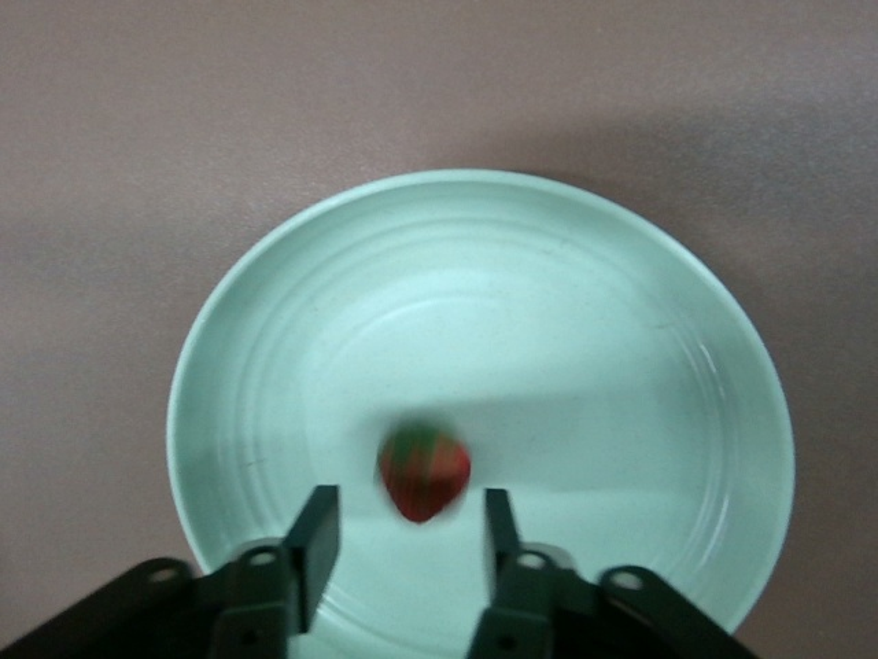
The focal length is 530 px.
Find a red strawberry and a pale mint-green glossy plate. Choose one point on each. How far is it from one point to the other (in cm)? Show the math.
Red strawberry: pixel (421, 460), depth ≈ 18.4 cm
Pale mint-green glossy plate: pixel (511, 305), depth ≈ 17.4 cm
Offset across the image ≈ 6.1 cm
Depth offset = 18.4 − 17.4 = 1.0 cm
Total distance = √(offset across the image² + depth offset²) = √(6.1² + 1.0²) = 6.2 cm
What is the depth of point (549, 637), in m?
0.087
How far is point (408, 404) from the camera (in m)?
0.188
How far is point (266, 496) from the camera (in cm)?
19.8
